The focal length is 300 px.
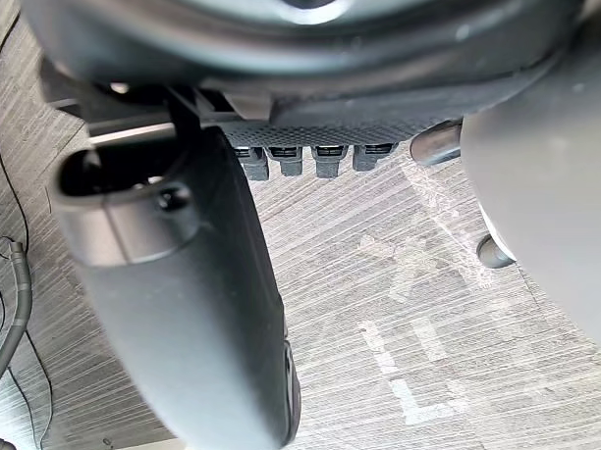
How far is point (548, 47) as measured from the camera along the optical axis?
51mm

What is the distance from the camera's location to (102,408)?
44.49 inches

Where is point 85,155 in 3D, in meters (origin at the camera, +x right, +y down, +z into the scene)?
(-0.039, -0.013, 0.055)

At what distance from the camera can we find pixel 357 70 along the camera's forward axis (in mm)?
50

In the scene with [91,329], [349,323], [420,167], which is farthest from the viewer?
[91,329]

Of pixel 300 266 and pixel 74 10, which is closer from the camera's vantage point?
pixel 74 10

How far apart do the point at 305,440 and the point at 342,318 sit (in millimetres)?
421

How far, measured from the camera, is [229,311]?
6.1cm

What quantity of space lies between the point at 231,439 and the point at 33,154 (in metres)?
1.16

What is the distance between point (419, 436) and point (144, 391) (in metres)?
0.87

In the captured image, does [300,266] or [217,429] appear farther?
[300,266]

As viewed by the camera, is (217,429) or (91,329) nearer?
(217,429)

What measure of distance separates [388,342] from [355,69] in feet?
2.39

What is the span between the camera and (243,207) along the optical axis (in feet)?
0.22

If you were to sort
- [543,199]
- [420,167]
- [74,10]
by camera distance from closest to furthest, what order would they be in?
[74,10]
[543,199]
[420,167]

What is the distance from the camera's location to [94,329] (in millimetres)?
1023

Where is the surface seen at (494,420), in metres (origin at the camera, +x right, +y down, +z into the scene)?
(0.436, 0.439, 0.635)

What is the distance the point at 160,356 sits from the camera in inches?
2.35

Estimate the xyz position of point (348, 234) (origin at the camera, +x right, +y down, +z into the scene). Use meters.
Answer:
(0.108, 0.022, 0.658)

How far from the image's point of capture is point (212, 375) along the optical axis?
0.06m

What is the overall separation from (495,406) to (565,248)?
68.6cm

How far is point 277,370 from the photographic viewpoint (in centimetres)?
7.6
